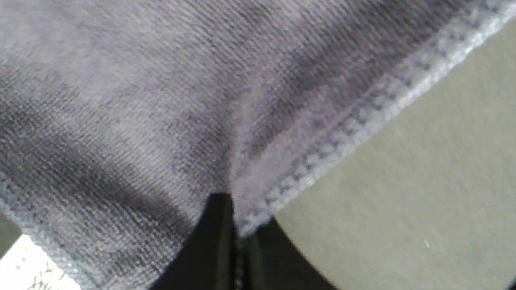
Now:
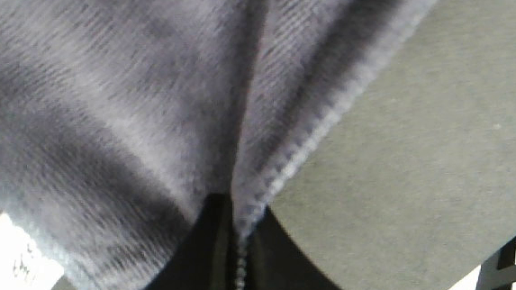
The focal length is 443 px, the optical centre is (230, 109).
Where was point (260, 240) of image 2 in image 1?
on the gripper
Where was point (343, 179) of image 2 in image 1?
hidden
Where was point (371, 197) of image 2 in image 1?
hidden
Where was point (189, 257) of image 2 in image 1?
on the gripper
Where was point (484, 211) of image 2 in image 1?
out of view
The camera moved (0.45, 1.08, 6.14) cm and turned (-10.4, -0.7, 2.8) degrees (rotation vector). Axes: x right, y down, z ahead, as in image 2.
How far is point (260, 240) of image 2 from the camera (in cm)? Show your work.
Match in image 1: it moves with the camera, so can't triangulate
Estimated depth ≈ 9.0 cm
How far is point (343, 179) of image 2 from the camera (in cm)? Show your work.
Match in image 1: hidden, so can't triangulate
Estimated depth ≈ 16.6 cm
